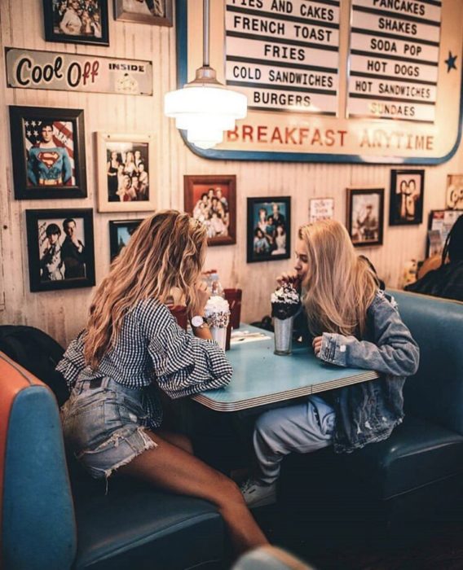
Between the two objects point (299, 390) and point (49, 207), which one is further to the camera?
point (49, 207)

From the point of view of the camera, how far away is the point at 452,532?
104 inches

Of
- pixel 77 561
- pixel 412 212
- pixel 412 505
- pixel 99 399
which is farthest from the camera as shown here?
pixel 412 212

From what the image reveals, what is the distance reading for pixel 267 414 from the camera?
2520mm

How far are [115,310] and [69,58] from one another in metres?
1.30

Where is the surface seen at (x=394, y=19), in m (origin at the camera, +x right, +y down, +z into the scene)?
(1.03, -1.67, 3.79)

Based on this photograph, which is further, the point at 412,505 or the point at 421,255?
the point at 421,255

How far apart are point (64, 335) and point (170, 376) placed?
38.8 inches

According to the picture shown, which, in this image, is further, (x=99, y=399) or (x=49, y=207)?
(x=49, y=207)

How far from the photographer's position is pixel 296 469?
3014 mm

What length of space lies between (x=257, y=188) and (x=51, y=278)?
4.21 ft

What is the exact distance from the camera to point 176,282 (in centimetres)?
227

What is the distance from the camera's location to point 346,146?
12.2 ft

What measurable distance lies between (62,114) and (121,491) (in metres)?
1.67

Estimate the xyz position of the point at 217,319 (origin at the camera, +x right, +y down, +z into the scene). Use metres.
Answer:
(-0.06, 0.14, 2.48)

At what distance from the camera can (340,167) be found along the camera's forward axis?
147 inches

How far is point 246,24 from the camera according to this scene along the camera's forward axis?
10.5 feet

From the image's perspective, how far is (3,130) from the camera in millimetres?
2621

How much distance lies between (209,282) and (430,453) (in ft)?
4.39

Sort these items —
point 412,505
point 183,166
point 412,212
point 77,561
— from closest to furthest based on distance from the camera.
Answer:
1. point 77,561
2. point 412,505
3. point 183,166
4. point 412,212

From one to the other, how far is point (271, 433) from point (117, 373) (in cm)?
72

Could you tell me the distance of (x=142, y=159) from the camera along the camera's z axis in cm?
300

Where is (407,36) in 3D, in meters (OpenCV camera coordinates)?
(1.12, -1.59, 3.87)
